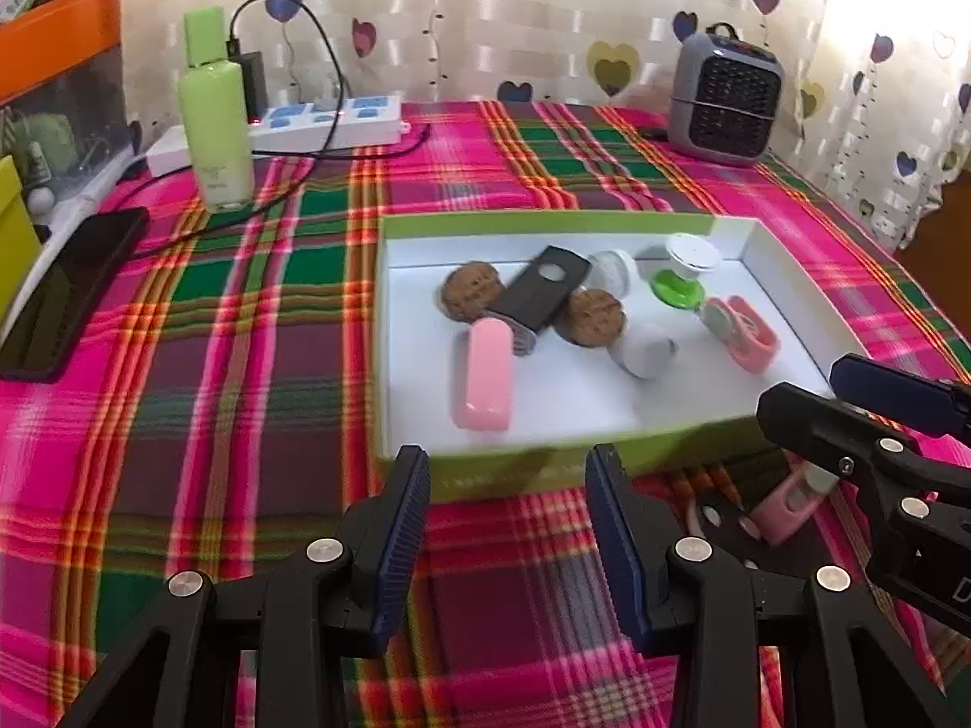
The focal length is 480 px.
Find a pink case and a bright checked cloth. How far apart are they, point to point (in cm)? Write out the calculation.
Pink case: pixel (487, 384), depth ≈ 18.5 cm
Bright checked cloth: pixel (202, 433), depth ≈ 17.9 cm
Difference in the image plane ≈ 13.0 cm
Depth difference = 18.5 − 17.9 = 0.6 cm
Total distance = √(difference in the image plane² + depth difference²) = √(13.0² + 0.6²) = 13.0 cm
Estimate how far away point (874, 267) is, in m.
0.336
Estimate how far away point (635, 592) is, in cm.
6.8
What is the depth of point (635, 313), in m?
0.256
